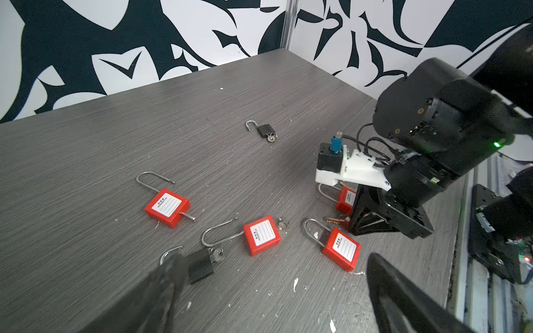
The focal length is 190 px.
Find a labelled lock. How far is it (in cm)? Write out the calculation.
Location: (341, 249)
Edge pixels: (323, 253), (340, 230)
Apparent size = √((340 − 323)² + (253 − 230)²) = 29 px
Actual size ≈ 4.3 cm
Distance from the camera = focal length × actual size ÷ apparent size = 190 × 4.3 ÷ 29 = 28.2 cm
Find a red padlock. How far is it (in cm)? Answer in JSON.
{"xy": [167, 207], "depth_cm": 26.9}
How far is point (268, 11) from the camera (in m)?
0.67
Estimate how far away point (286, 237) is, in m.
0.29
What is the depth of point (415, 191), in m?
0.21
